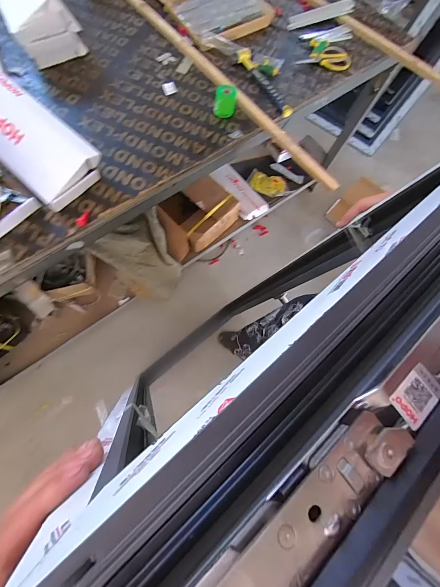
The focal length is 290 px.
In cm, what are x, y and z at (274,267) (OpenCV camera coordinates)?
(28.8, -14.9, 160.0)

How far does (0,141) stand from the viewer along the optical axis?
59.4cm

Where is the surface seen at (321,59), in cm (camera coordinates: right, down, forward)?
(30.4, -70.8, 83.0)

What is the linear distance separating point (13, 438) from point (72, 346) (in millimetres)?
407

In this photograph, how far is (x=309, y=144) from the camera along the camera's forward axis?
1566 mm

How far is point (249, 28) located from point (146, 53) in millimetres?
324

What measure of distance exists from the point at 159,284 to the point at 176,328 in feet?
1.384

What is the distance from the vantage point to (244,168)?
1.492 m

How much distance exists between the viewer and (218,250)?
5.043 ft

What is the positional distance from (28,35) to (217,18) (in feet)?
1.768

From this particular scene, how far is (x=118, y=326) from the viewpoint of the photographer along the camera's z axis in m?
1.502

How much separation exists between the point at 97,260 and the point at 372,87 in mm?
1276

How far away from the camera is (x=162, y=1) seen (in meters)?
0.819

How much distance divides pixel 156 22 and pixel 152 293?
0.975 m

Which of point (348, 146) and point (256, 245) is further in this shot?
point (348, 146)

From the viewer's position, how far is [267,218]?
1617mm

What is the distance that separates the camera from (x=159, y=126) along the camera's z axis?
0.711m

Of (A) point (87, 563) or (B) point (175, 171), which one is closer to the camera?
(A) point (87, 563)

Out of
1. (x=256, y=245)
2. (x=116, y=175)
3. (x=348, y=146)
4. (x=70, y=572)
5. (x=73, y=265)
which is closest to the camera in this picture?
(x=70, y=572)

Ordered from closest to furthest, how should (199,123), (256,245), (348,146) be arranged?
(199,123), (256,245), (348,146)

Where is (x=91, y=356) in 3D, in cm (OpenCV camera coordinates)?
(-62.6, 29.7, 139.8)

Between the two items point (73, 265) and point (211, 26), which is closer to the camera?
point (211, 26)

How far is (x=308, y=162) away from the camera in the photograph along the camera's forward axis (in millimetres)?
717
